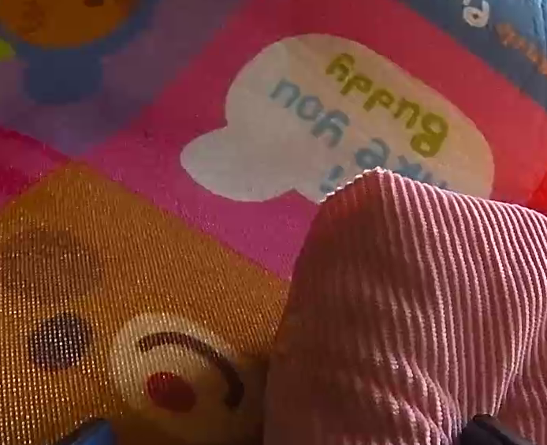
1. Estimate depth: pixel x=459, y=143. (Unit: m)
0.311 m.
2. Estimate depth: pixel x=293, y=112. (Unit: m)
0.303 m.
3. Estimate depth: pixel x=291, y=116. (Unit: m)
0.302 m.
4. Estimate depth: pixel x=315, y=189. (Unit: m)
0.280 m.
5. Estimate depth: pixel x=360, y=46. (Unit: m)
0.315 m.
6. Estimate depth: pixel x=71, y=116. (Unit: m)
0.271 m.
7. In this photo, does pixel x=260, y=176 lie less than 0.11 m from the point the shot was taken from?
No.
